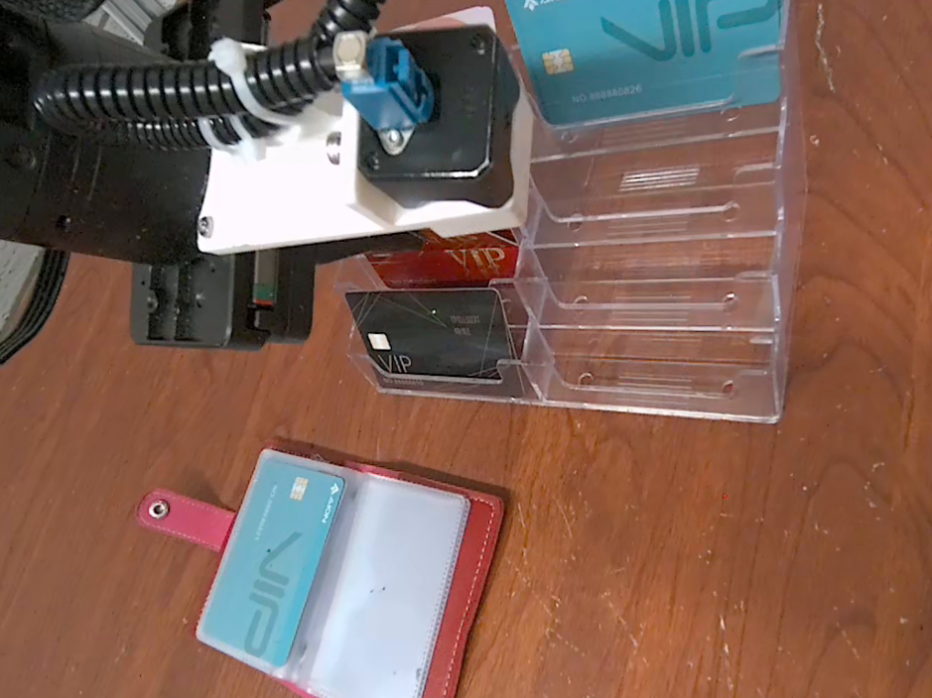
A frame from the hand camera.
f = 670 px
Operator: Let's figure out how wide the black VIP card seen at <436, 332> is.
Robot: 4.4 cm
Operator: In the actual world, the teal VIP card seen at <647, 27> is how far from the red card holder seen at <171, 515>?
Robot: 32.9 cm
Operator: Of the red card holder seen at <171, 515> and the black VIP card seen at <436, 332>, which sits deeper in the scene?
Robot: The red card holder
